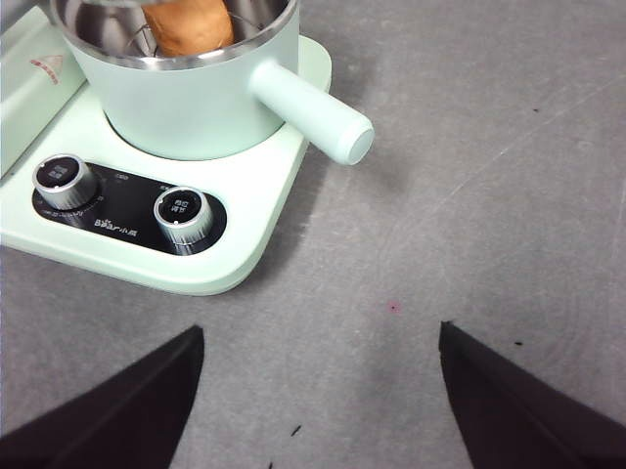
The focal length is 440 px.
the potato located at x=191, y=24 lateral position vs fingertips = 8.6 cm left
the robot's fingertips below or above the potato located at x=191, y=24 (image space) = below
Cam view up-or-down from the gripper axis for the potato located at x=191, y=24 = up
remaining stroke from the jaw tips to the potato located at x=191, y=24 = 22.0 cm
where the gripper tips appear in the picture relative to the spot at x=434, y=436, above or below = above
